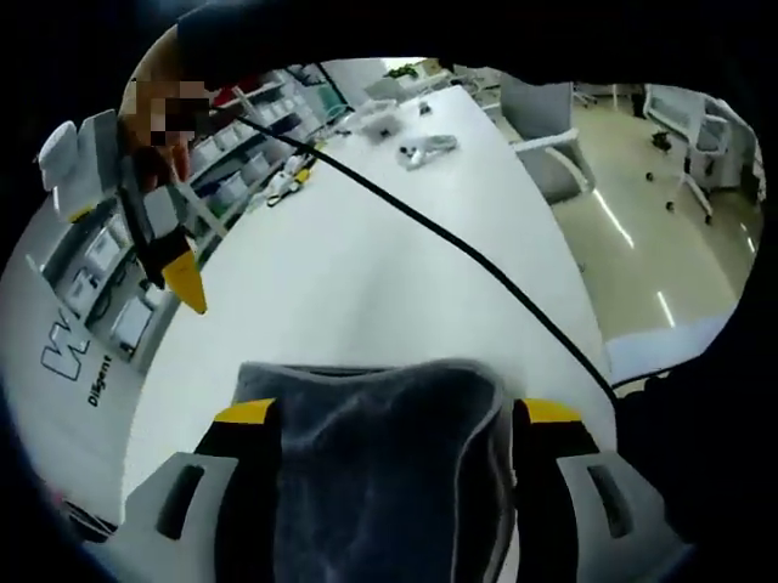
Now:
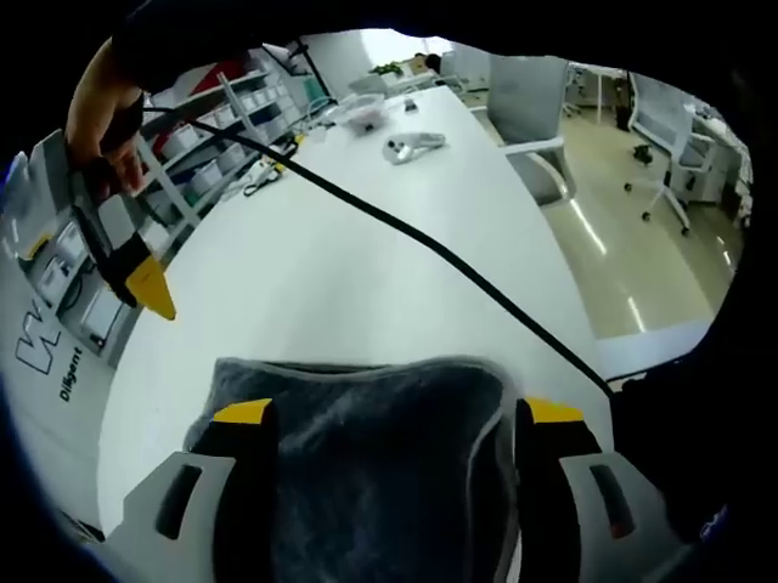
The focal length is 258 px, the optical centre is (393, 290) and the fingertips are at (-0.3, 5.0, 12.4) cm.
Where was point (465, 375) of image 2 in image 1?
[459, 377]
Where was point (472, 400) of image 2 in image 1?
[465, 401]
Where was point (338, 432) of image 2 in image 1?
[343, 433]
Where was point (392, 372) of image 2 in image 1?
[395, 374]
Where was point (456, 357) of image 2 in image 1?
[452, 360]
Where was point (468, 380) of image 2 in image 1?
[462, 382]
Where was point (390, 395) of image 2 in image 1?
[392, 396]
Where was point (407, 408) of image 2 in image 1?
[406, 409]
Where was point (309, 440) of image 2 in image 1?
[317, 438]
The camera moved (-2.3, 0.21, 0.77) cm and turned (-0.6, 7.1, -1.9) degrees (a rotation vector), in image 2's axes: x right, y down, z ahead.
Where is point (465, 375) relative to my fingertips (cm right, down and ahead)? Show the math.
In image 1: (459, 377)
Lens distortion: small
With the camera's turn undone = (459, 377) rotated by (0.6, -7.1, 1.9) degrees = (423, 374)
Disparity in x = 423 - 465 = -42 px
Pixels from centre = 423 - 393 = 30 px
Depth = (focal length * move right - pixels from centre * move ahead) / disparity = (258 * (-2.3) - 30 * 0.77) / (-42) = (-593.4 - 23.1) / (-42) = -616.5 / (-42) = 14.7 cm
Right of the camera ~ 4.4 cm
Down from the camera ~ 5.2 cm
From the fingertips = (right, down, depth) - fingertips = (4.4, 5.2, 14.7) - (-0.3, 5.0, 12.4) = (4.7, 0.2, 2.3) cm
Between the fingers? no
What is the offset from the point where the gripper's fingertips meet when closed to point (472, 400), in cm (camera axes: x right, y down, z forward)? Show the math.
In image 1: (465, 401)
Lens distortion: small
With the camera's turn undone = (465, 401) rotated by (0.6, -7.1, 1.9) degrees = (428, 397)
Disparity in x = 428 - 472 = -44 px
Pixels from centre = 428 - 393 = 35 px
Depth = (focal length * move right - pixels from centre * move ahead) / disparity = (258 * (-2.3) - 35 * 0.77) / (-44) = (-593.4 - 26.95) / (-44) = -620.35 / (-44) = 14.1 cm
Right of the camera ~ 4.8 cm
Down from the camera ~ 6.7 cm
From the fingertips = (right, down, depth) - fingertips = (4.8, 6.7, 14.1) - (-0.3, 5.0, 12.4) = (5.1, 1.7, 1.7) cm
Between the fingers? no
